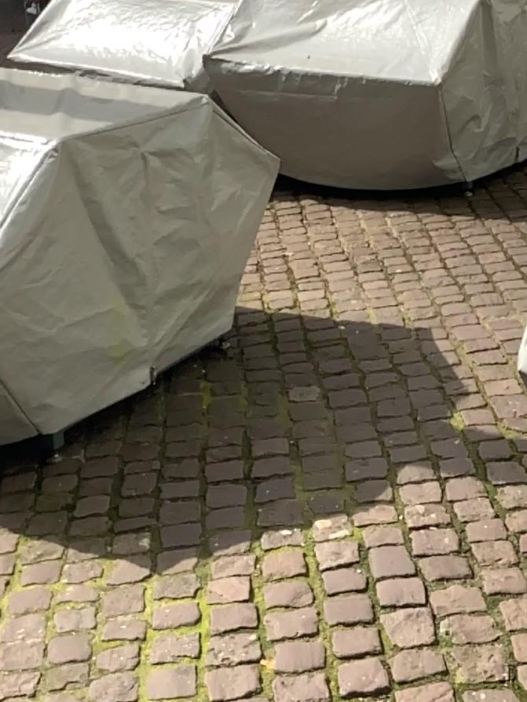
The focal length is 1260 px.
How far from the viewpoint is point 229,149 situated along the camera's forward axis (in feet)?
12.4

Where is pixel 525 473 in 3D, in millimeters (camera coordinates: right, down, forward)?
(632, 292, 3098)

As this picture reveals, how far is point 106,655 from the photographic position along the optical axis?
8.48 ft

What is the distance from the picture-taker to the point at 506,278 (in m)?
4.40

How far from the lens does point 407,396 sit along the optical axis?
11.7 feet

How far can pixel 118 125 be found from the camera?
3.40m

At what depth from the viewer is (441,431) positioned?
334cm

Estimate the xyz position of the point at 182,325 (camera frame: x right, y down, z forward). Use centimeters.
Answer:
(-24, -8, 379)

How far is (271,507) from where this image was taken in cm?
308

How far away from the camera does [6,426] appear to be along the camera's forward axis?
11.0ft

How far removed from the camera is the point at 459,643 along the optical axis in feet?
8.15
